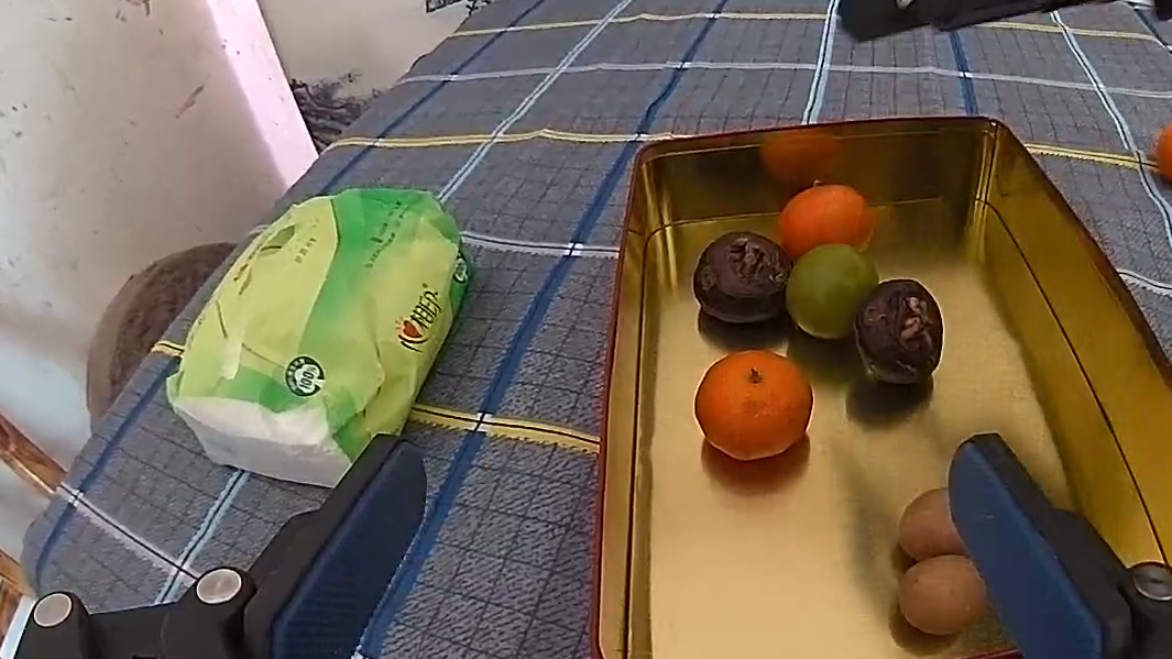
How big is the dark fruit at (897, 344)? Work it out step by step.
True size: about 3.7 cm
Edge pixels: (897, 279), (897, 383)
Size in pixels = 383 - 279 = 104 px
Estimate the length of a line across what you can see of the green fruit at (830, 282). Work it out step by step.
True size: about 3.6 cm
Edge pixels: (804, 330), (850, 248)
Size in pixels = sqrt((850 - 804)^2 + (330 - 248)^2) = 94 px
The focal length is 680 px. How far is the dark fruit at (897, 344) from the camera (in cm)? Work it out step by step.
Distance = focal length * true size / size in pixels = 680 * 3.7 / 104 = 24.2 cm
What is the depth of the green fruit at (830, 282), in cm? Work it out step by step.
Distance = focal length * true size / size in pixels = 680 * 3.6 / 94 = 26.0 cm
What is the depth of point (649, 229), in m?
0.31
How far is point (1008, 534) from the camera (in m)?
0.08
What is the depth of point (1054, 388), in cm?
23.1
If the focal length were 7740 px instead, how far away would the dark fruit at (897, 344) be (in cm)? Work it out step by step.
Distance = focal length * true size / size in pixels = 7740 * 3.7 / 104 = 275.4 cm
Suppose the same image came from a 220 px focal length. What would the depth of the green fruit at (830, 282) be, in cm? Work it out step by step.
Distance = focal length * true size / size in pixels = 220 * 3.6 / 94 = 8.4 cm
